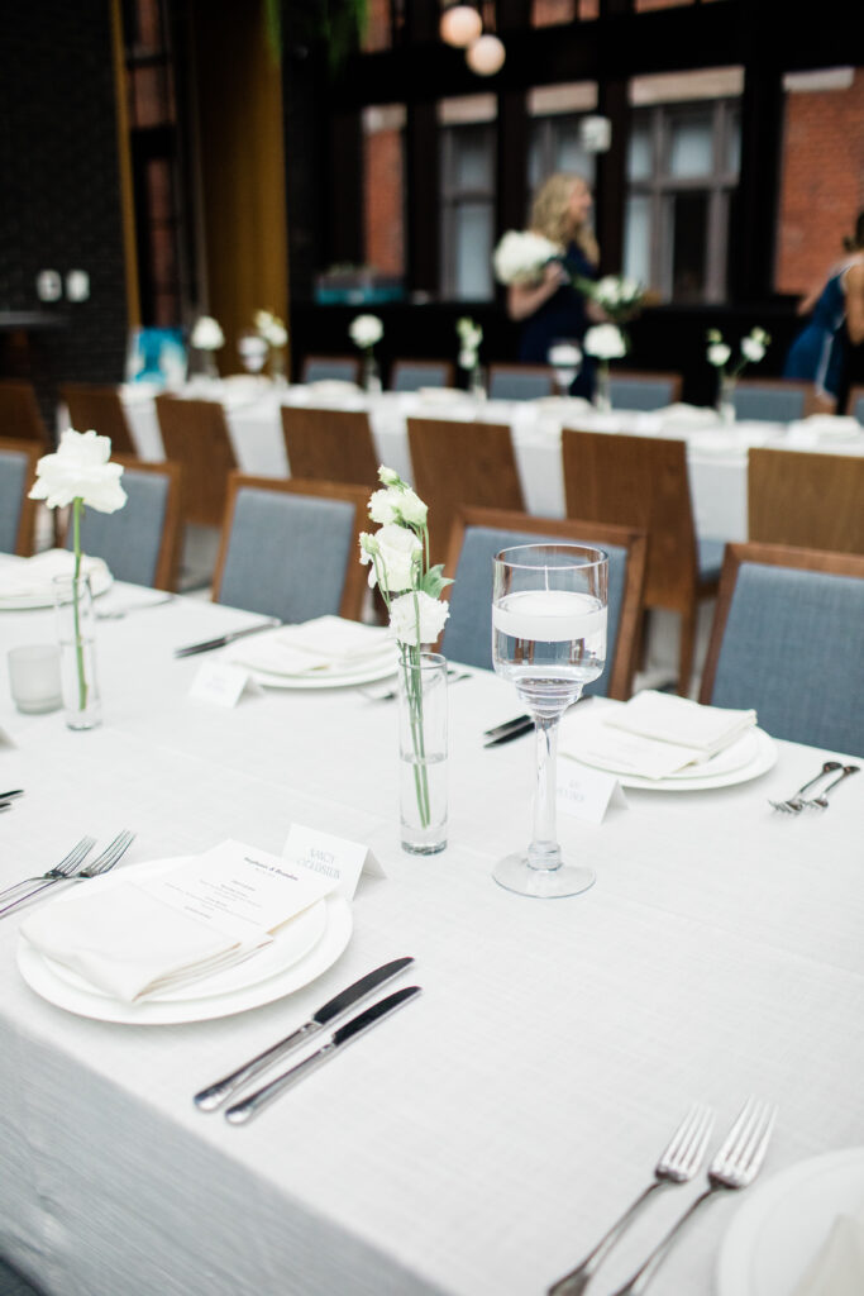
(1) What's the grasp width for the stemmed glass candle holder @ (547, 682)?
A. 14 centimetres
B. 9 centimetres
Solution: B
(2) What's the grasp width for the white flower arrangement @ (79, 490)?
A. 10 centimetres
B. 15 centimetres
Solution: A
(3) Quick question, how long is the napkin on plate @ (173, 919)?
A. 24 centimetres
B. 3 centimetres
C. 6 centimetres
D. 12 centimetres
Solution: A
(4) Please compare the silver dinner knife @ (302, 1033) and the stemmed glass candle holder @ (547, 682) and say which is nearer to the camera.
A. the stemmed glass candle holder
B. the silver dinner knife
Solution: B
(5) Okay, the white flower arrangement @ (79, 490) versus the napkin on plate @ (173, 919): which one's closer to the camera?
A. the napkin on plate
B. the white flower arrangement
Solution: A
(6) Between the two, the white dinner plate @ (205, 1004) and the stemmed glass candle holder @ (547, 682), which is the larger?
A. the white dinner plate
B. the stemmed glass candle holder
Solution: B
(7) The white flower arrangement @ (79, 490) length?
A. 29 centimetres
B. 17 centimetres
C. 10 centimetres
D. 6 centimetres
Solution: A
